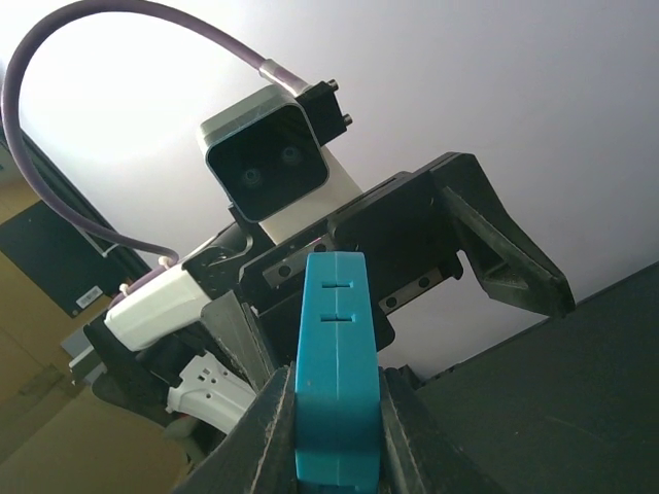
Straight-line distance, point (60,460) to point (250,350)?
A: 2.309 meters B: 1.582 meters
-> A: 2.309 meters
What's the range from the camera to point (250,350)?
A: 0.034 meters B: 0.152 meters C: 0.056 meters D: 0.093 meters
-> B: 0.152 meters
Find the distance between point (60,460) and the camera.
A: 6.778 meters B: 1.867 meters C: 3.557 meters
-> B: 1.867 meters
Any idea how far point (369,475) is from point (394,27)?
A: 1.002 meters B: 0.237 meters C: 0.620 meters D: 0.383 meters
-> C: 0.620 meters
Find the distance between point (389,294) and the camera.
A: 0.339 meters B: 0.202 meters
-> B: 0.202 meters
